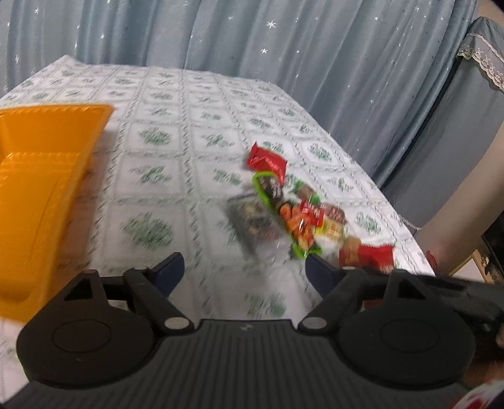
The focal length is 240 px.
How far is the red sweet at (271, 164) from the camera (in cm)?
34.2
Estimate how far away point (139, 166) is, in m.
0.281
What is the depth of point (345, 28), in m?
0.703
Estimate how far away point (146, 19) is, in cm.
55.6
